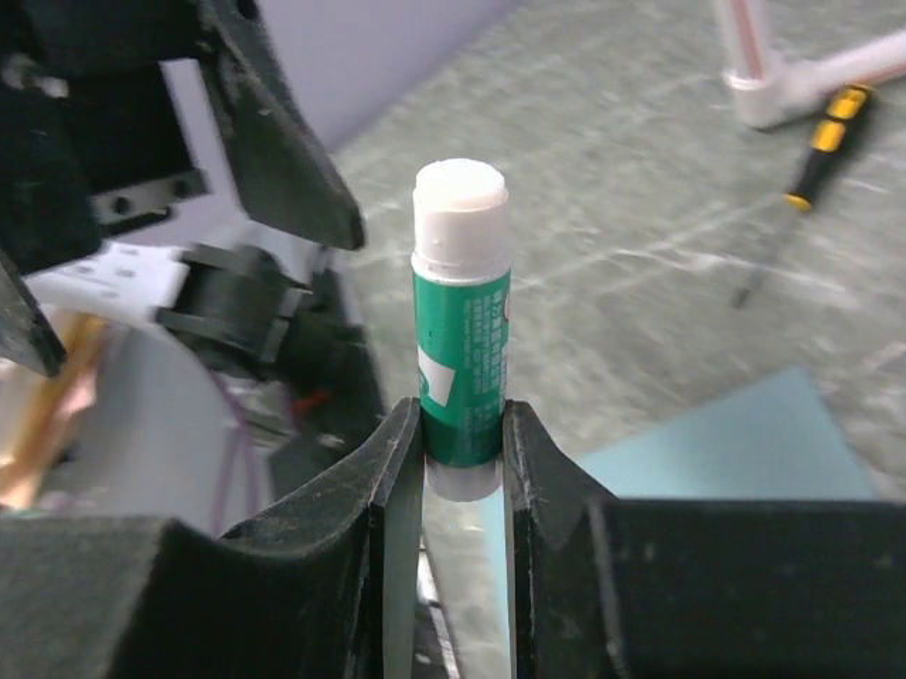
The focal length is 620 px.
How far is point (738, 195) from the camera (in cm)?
41.7
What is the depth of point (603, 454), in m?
0.39
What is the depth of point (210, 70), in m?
0.18
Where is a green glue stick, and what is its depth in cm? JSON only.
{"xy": [459, 197], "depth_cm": 10.6}
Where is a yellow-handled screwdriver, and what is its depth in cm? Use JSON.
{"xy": [838, 133], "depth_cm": 37.4}
